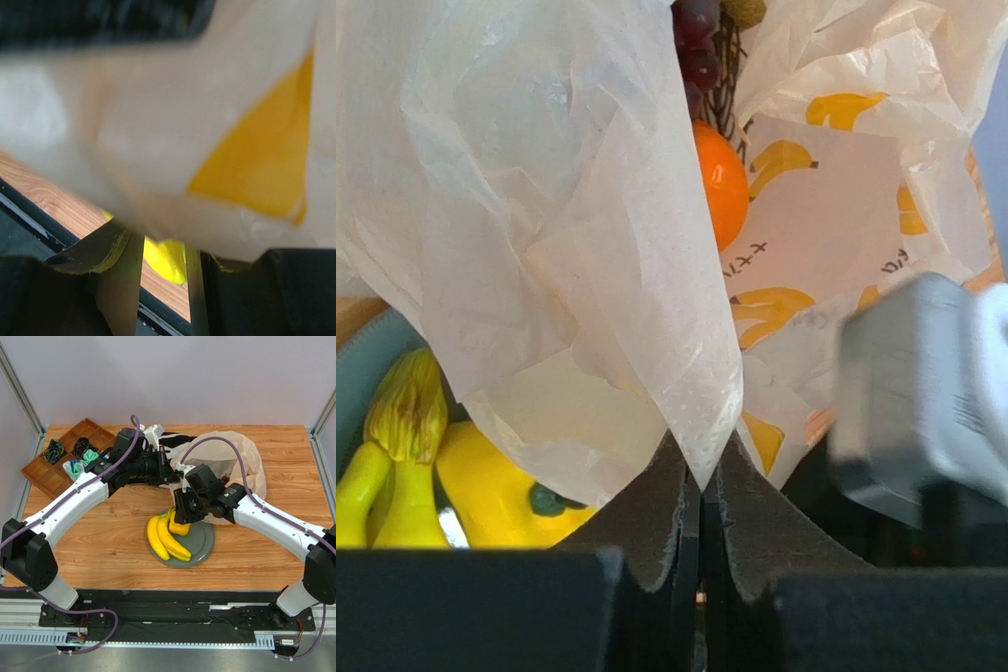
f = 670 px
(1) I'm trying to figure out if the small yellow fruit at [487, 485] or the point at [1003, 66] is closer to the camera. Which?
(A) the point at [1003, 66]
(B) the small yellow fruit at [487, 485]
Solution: (B) the small yellow fruit at [487, 485]
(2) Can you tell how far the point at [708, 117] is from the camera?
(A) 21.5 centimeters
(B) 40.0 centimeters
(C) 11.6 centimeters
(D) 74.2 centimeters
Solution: (B) 40.0 centimeters
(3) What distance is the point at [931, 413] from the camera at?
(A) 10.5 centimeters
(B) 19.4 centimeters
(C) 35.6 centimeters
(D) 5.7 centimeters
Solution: (A) 10.5 centimeters
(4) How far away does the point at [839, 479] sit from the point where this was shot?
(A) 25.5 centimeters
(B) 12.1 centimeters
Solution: (B) 12.1 centimeters
